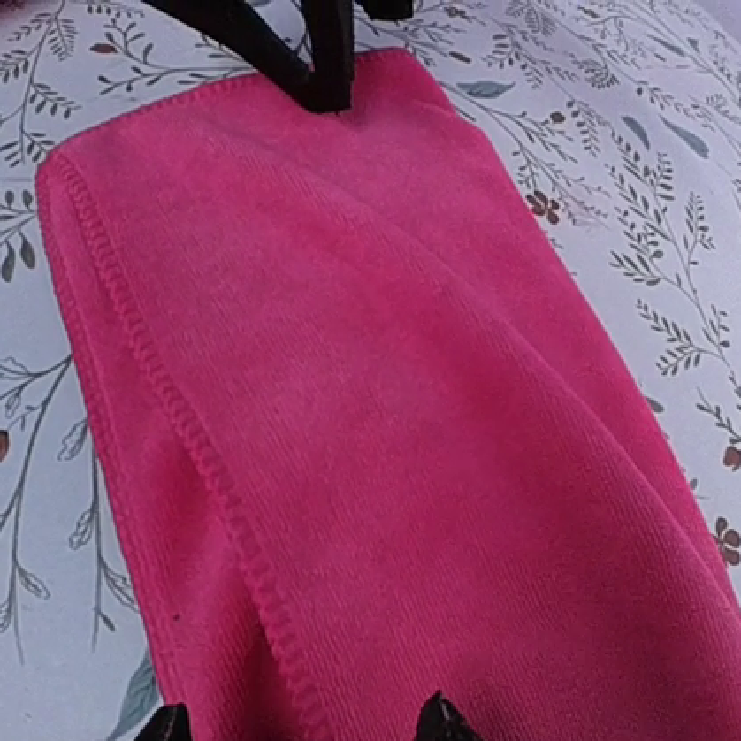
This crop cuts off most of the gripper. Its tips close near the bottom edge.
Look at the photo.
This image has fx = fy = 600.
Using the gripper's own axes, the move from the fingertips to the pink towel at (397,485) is 2 centimeters right, 2 centimeters up and 5 centimeters forward.
